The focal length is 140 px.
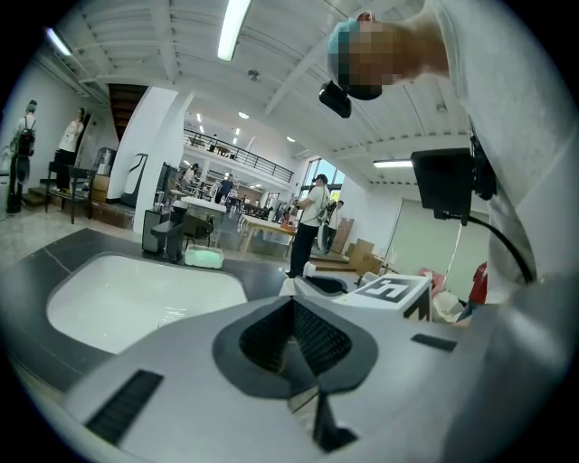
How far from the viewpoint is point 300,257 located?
1.932 m

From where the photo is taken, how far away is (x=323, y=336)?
0.222ft

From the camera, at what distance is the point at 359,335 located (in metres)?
0.054

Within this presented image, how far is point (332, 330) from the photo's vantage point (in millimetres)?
63

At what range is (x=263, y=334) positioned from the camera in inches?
2.86

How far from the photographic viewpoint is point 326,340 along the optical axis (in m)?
0.065

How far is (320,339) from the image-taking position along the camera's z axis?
0.227ft

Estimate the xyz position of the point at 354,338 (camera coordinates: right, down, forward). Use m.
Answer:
(0.034, 0.055, 0.052)

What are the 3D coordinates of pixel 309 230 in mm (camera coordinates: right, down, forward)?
(330, 18, 1897)

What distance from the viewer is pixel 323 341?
0.220 feet

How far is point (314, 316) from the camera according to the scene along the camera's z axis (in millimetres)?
78
